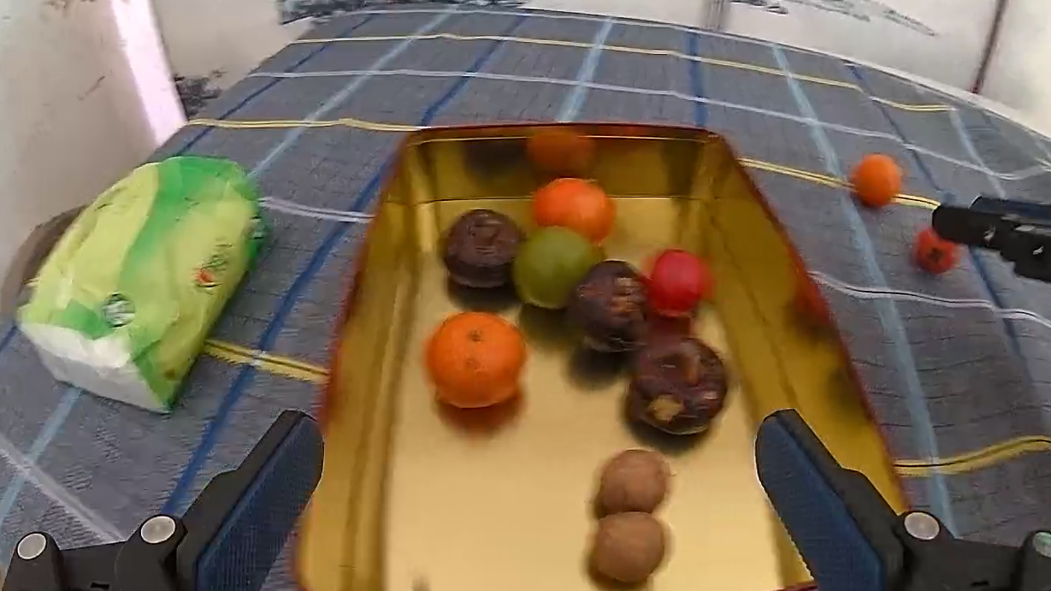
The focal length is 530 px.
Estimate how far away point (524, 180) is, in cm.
29.4
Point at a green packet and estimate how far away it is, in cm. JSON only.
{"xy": [132, 286], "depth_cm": 18.5}
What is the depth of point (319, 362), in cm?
21.7
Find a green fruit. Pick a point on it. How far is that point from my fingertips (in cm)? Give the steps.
Where the fingertips would meet: pixel (539, 400), depth ≈ 13.1 cm
Green fruit: pixel (555, 259), depth ≈ 22.4 cm
Ahead = object depth - fingertip depth = 22.4 - 13.1 = 9.3 cm
Right of the fingertips ≈ 0.6 cm
Down from the fingertips ≈ -3.6 cm
Total distance = √(ahead² + right² + down²) = √(9.3² + 0.6² + (-3.6)²) = 10.0 cm
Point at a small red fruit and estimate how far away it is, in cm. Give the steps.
Location: (679, 279)
Edge pixels: (680, 250), (680, 316)
Size in pixels = 316 - 250 = 66 px
Real size ≈ 3.0 cm
Depth = focal length · real size / size in pixels = 530 · 3.0 / 66 = 24.1 cm
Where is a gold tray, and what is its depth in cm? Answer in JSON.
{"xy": [441, 518], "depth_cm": 17.0}
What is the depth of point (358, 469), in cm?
17.3
